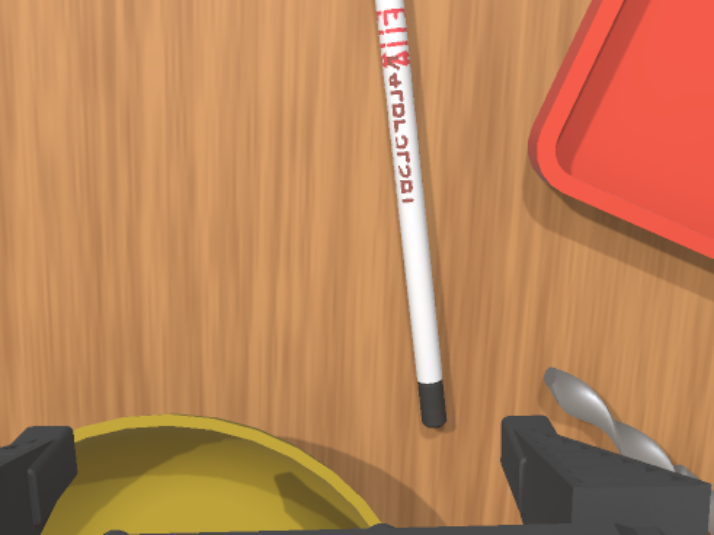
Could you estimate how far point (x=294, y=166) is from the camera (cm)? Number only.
20.4
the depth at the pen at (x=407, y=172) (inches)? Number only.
7.7
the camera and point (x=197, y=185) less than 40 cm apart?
Yep
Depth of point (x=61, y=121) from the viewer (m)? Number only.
0.203
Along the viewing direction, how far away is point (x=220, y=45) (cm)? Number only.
19.7
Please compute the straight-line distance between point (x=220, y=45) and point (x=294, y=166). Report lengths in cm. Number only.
3.6
